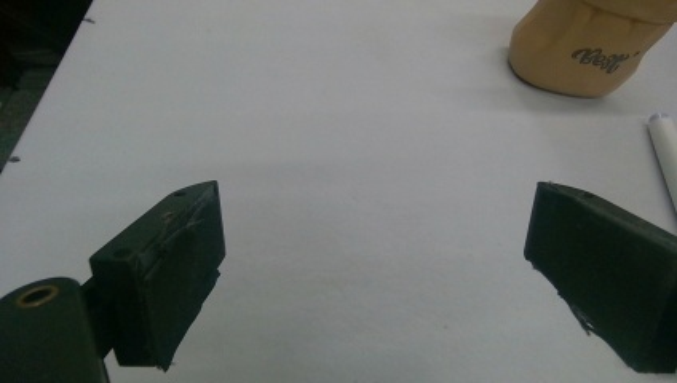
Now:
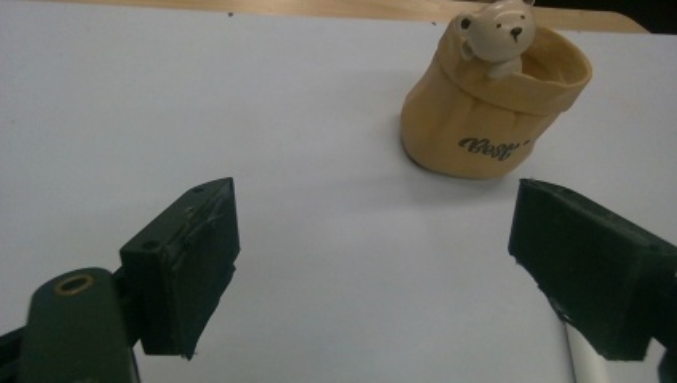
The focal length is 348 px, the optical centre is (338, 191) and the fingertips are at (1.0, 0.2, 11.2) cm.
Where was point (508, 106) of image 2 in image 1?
[626, 13]
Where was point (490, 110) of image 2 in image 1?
[608, 19]
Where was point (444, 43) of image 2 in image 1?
out of view
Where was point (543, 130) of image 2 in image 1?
[656, 40]
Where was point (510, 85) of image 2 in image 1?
out of view
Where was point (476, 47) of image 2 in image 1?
out of view
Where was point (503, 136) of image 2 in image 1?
[616, 46]
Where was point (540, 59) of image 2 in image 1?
out of view
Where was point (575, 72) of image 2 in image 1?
out of view
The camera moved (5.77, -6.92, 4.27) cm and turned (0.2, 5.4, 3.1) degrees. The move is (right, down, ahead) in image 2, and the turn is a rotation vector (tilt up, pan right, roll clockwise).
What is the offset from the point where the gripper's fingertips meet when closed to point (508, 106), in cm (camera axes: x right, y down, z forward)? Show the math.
Same point in image 1: (626, 13)
Lens distortion: small
With the camera's turn undone = (626, 13) rotated by (-0.2, -5.4, -3.1) degrees = (565, 13)
Disparity in y = 13 - 106 = -93 px
Pixels from centre = 13 - 191 = -178 px
Depth = (focal length * move down - pixels from centre * move ahead) / disparity = (348 * (-6.92) - (-178) * 4.27) / (-93) = (-2408.16 - (-760.06)) / (-93) = -1648.1 / (-93) = 17.7 cm
Right of the camera = (x - centre x) * depth / focal length = (508 - 338) * 17.7 / 348 = 8.6 cm
Down from the camera = (y - centre y) * depth / focal length = (106 - 191) * 17.7 / 348 = -4.3 cm
Offset = (right, down, depth) - fingertips = (8.6, -4.3, 17.7) - (1.0, 0.2, 11.2) = (7.6, -4.5, 6.5) cm
Is that point where the fingertips would close? no
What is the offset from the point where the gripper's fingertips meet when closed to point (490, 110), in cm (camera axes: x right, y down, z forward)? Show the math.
Same point in image 1: (608, 19)
Lens distortion: small
With the camera's turn undone = (608, 19) rotated by (-0.2, -5.4, -3.1) degrees = (550, 19)
Disparity in y = 19 - 110 = -91 px
Pixels from centre = 19 - 191 = -172 px
Depth = (focal length * move down - pixels from centre * move ahead) / disparity = (348 * (-6.92) - (-172) * 4.27) / (-91) = (-2408.16 - (-734.44)) / (-91) = -1673.72 / (-91) = 18.4 cm
Right of the camera = (x - centre x) * depth / focal length = (490 - 338) * 18.4 / 348 = 8.0 cm
Down from the camera = (y - centre y) * depth / focal length = (110 - 191) * 18.4 / 348 = -4.3 cm
Offset = (right, down, depth) - fingertips = (8.0, -4.3, 18.4) - (1.0, 0.2, 11.2) = (7.0, -4.5, 7.2) cm
Is that point where the fingertips would close? no
